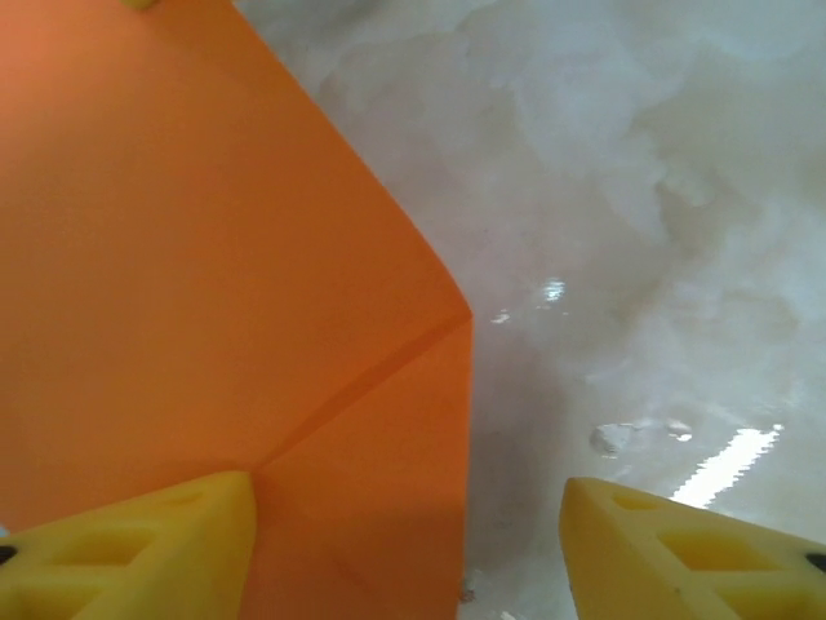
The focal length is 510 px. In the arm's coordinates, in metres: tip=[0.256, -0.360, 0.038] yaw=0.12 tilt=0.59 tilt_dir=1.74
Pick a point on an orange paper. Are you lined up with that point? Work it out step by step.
Orange paper: at (225, 302)
Where the gripper would land: (409, 497)
Offset right in the picture: about -0.035 m
Offset up in the picture: about 0.036 m
Picture right, in the arm's axes = (cos(yaw), sin(yaw)) = (cos(0.12), sin(0.12)) = (0.993, 0.120)
Picture up, in the arm's axes = (-sin(yaw), cos(yaw)) = (-0.120, 0.993)
Move = offset right * picture right + offset up * picture up = -0.035 * (0.993, 0.120) + 0.036 * (-0.120, 0.993) = (-0.039, 0.032) m
New position = tip + move = (0.256, -0.360) + (-0.039, 0.032) = (0.217, -0.328) m
Length of the move = sqrt((-0.039)^2 + 0.032^2) = 0.050 m
Lined up (within 0.02 m)? 0.050 >= 0.02, so no
